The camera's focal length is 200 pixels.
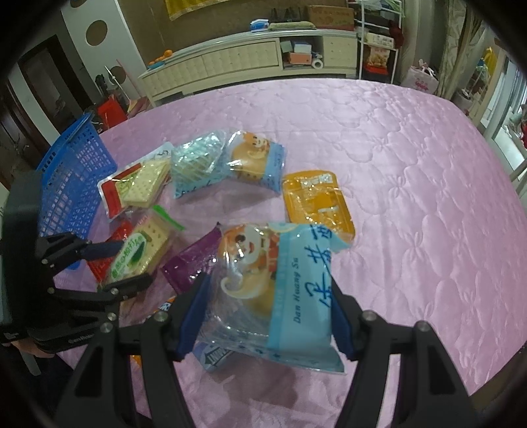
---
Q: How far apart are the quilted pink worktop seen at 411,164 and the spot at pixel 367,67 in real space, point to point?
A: roughly 132.6 centimetres
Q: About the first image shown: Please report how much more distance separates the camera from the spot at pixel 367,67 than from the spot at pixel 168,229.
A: roughly 76.3 centimetres
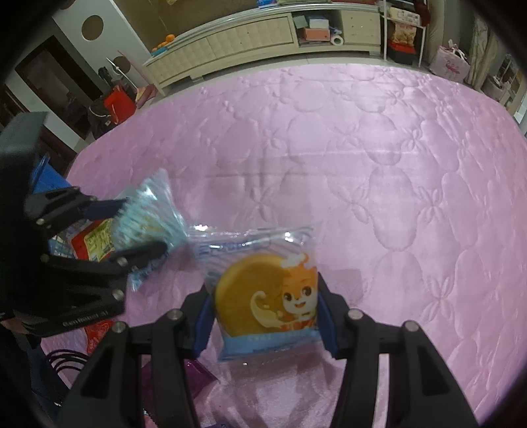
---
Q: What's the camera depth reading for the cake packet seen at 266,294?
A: roughly 9.2 centimetres
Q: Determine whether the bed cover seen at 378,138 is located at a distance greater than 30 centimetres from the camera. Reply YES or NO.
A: NO
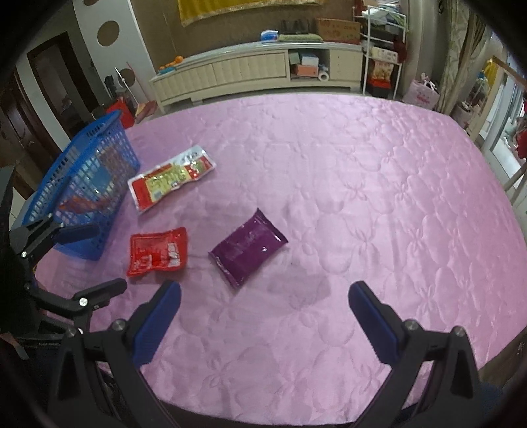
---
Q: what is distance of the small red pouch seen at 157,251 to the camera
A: roughly 21.3 centimetres
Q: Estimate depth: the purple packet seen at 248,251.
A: roughly 20.5 centimetres
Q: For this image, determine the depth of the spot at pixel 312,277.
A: roughly 18.4 centimetres
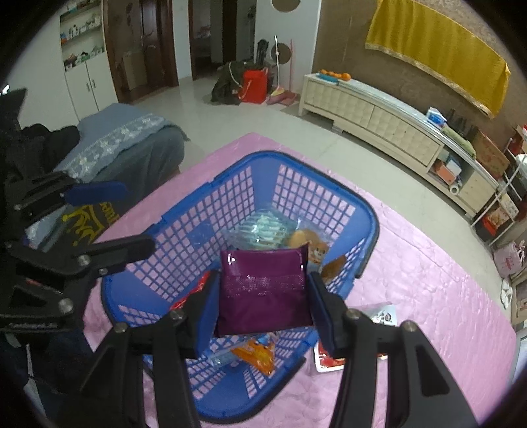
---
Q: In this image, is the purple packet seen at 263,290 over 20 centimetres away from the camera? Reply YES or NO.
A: NO
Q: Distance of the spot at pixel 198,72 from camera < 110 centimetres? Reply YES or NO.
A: NO
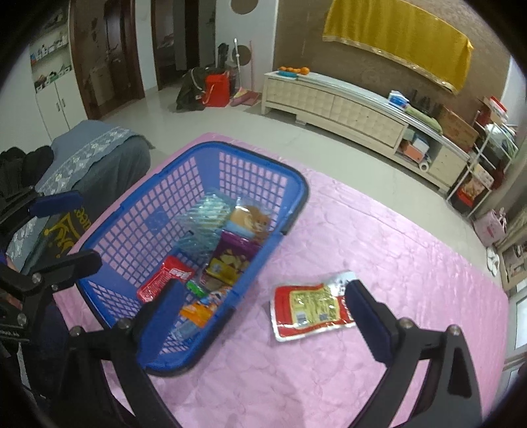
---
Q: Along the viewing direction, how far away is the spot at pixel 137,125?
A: roughly 131.7 centimetres
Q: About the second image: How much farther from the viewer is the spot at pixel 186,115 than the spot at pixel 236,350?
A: roughly 13.6 centimetres
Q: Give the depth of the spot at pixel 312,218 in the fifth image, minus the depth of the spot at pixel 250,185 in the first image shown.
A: 14.0 centimetres
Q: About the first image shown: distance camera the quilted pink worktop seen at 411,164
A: roughly 18.8 centimetres
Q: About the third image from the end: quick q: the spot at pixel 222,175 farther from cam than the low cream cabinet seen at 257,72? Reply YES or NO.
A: NO
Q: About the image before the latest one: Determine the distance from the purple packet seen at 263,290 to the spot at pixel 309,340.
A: roughly 5.7 centimetres
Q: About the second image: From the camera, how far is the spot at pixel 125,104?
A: roughly 115.8 centimetres
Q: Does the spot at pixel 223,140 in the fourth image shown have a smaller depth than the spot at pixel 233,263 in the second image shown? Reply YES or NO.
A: NO
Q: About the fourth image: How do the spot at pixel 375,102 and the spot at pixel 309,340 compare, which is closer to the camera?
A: the spot at pixel 309,340
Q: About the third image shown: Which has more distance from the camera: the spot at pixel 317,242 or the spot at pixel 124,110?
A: the spot at pixel 124,110
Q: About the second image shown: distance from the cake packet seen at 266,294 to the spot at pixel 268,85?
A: roughly 23.5 centimetres
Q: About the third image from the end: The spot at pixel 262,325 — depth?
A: roughly 16.7 centimetres
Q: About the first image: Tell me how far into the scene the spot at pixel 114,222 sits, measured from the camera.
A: roughly 20.8 centimetres
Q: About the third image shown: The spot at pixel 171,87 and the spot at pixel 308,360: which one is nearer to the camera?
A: the spot at pixel 308,360
